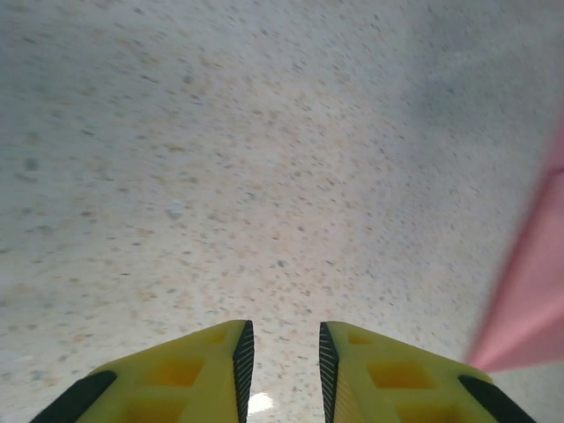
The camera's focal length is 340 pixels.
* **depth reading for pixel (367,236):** 0.255m
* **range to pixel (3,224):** 0.140m
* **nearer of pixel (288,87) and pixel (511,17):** pixel (288,87)
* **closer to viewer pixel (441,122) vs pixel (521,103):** pixel (441,122)
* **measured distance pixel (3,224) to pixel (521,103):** 0.498m
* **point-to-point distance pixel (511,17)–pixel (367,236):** 0.351m
